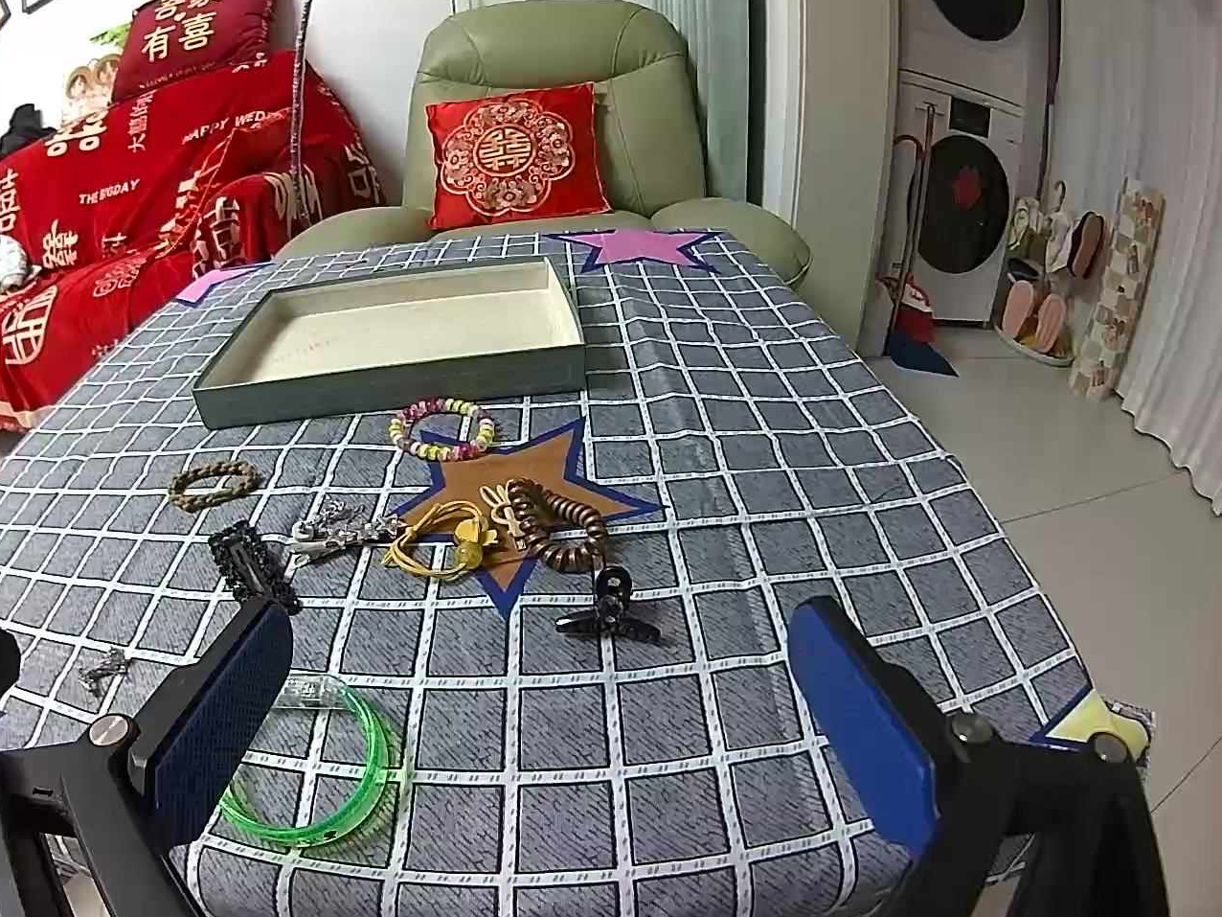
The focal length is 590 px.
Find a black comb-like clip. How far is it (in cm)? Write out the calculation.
Position in the image: (614, 587)
Edge pixels: (607, 634), (614, 565)
Apparent span = √((614 − 607)² + (634 − 565)²) = 69 px
Physical span ≈ 3.1 cm
Depth = focal length × physical span / apparent span = 590 × 3.1 / 69 = 26.5 cm
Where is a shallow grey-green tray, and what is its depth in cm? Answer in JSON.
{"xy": [497, 329], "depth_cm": 51.0}
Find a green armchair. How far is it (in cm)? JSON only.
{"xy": [540, 43], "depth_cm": 130.8}
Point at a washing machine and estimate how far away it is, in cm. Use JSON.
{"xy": [976, 129], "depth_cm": 133.5}
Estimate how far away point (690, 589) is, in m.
0.26
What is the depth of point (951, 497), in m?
0.29
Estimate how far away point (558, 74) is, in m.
1.33
